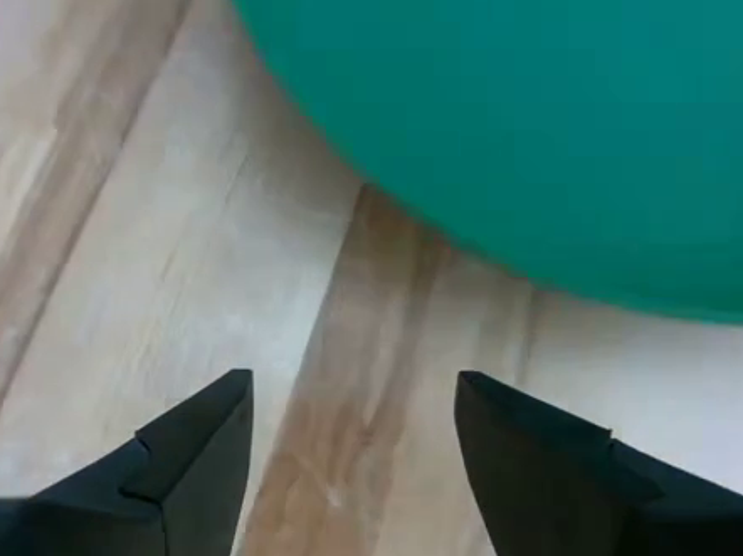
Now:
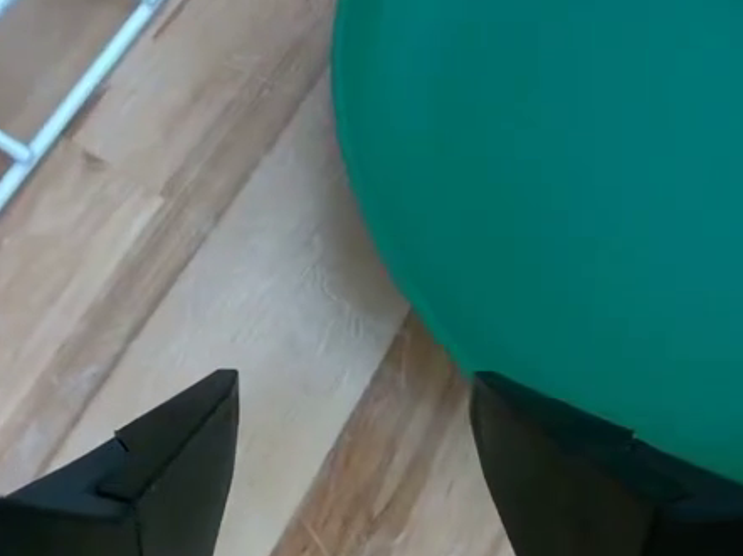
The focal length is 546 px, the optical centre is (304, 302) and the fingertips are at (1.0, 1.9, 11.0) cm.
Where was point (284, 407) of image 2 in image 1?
[237, 325]
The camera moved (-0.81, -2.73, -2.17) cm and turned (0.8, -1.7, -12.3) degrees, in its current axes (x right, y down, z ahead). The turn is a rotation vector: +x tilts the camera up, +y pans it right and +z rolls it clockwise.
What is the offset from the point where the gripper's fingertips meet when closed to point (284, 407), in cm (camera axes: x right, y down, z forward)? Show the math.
Match in image 1: (237, 325)
Lens distortion: small
Without the rotation = (237, 325) rotated by (-0.8, 1.7, 12.3) degrees = (249, 319)
Disparity in y = 319 - 407 = -88 px
Pixels from centre = 319 - 302 = 17 px
Depth = (focal length * move down - pixels from centre * move ahead) / disparity = (546 * (-2.73) - 17 * (-2.17)) / (-88) = (-1490.58 - (-36.89)) / (-88) = -1453.69 / (-88) = 16.5 cm
Right of the camera = (x - centre x) * depth / focal length = (284 - 304) * 16.5 / 546 = -0.6 cm
Down from the camera = (y - centre y) * depth / focal length = (407 - 302) * 16.5 / 546 = 3.2 cm
From the fingertips = (right, down, depth) - fingertips = (-0.6, 3.2, 16.5) - (1.0, 1.9, 11.0) = (-1.6, 1.3, 5.5) cm
Would closing now pinch that exact spot? no
